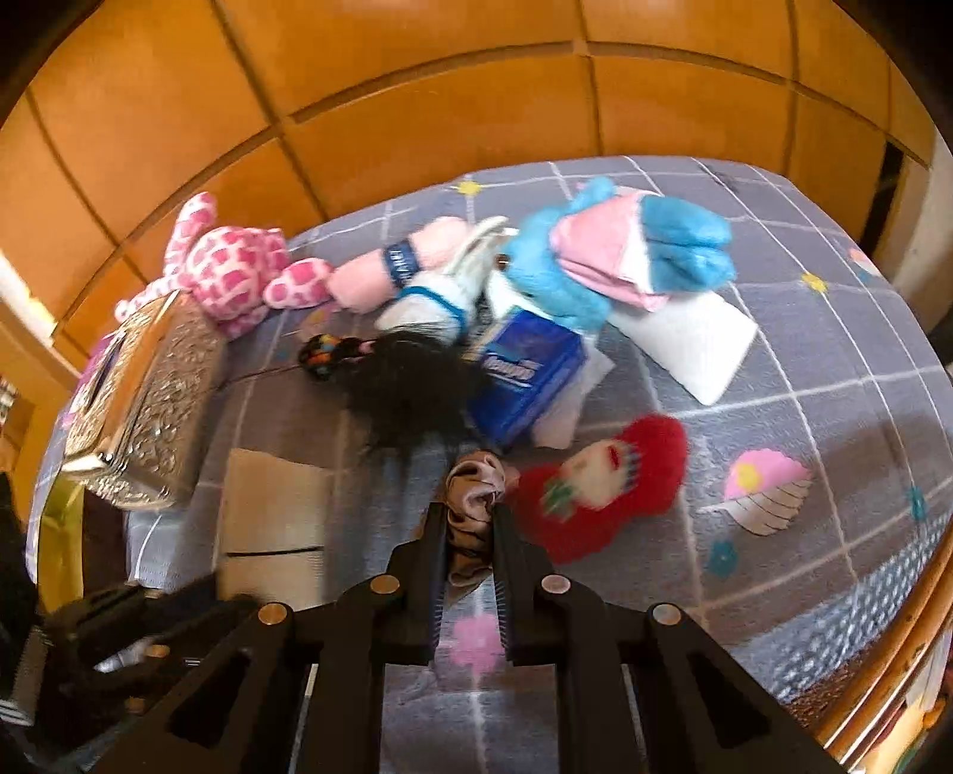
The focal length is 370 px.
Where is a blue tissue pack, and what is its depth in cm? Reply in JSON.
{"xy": [525, 370], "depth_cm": 18.2}
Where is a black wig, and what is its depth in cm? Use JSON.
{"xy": [411, 387], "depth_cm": 17.5}
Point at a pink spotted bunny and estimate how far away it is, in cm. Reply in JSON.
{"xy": [233, 268], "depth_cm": 25.0}
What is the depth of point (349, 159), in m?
0.379
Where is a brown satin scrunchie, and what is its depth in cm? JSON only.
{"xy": [474, 495], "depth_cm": 11.7}
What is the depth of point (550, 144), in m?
0.379
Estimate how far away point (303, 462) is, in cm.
22.4
